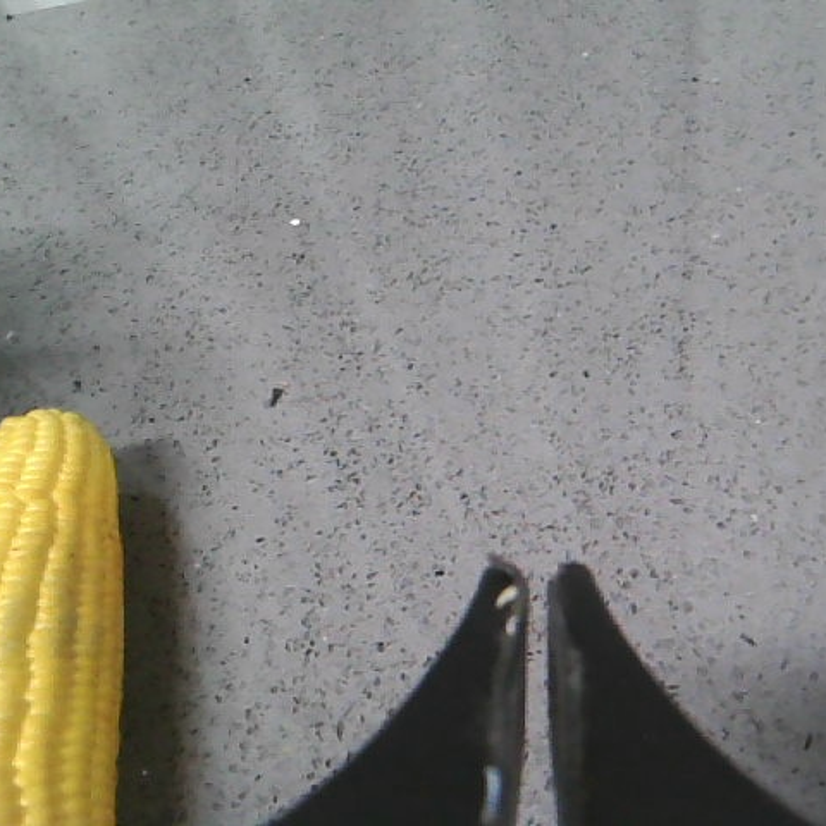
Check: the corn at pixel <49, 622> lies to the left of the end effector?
yes
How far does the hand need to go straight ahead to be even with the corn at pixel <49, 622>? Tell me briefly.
Close to 0.076 meters.
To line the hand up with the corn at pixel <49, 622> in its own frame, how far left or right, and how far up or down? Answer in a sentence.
It's 0.117 meters left and 0.052 meters down.
